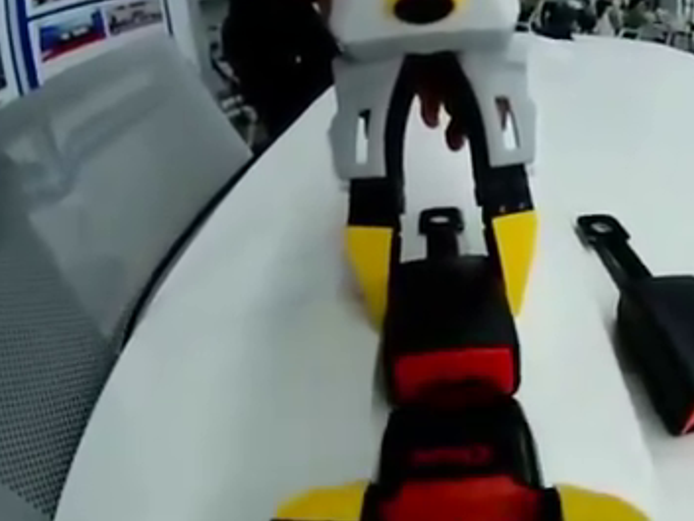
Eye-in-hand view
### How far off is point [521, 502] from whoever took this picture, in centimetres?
8.8 cm

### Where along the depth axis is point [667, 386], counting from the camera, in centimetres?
10.7 cm

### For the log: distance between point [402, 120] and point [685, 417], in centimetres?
17.5 cm

